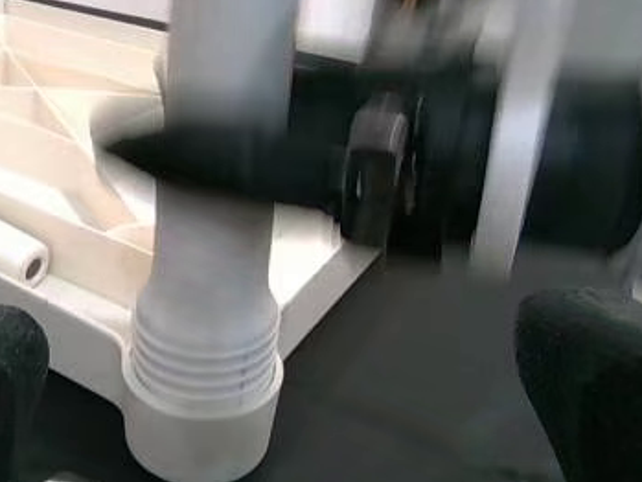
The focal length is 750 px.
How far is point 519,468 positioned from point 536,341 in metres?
0.23

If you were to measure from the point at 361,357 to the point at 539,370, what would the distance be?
25.6 centimetres

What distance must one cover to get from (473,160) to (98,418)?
0.601 ft

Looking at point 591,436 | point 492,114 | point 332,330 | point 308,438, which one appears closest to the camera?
point 591,436

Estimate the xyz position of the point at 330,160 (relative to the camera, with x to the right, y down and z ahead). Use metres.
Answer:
(0.002, -0.021, 0.199)

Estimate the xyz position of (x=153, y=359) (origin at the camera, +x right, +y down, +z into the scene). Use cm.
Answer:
(-5.8, 4.1, 25.2)

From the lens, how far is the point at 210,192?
210 millimetres

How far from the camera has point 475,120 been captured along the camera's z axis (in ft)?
0.62

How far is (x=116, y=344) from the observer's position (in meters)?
0.28

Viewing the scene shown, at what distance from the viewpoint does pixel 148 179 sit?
21.6 cm

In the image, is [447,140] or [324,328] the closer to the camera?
[447,140]

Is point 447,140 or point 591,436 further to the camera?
point 447,140

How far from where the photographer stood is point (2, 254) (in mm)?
312

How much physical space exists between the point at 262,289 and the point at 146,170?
6.2cm

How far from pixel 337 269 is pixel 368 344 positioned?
0.04 m

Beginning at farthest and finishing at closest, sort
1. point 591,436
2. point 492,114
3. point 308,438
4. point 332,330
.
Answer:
point 332,330 → point 308,438 → point 492,114 → point 591,436

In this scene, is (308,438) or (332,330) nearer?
(308,438)

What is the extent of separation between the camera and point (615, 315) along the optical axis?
90mm

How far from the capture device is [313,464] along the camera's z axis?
290 millimetres

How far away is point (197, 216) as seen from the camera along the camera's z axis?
226mm

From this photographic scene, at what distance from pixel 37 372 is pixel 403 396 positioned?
0.837 ft

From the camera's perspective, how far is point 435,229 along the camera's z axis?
20.2cm

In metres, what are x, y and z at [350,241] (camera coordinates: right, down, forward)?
(0.007, 0.000, 0.203)
